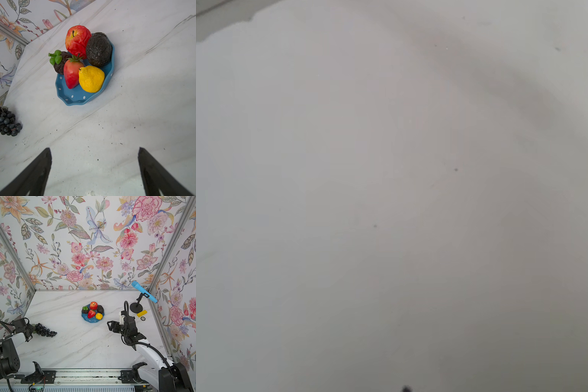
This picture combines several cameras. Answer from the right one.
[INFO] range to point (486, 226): 0.132 m
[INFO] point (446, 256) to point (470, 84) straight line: 0.043 m
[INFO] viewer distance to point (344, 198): 0.130 m
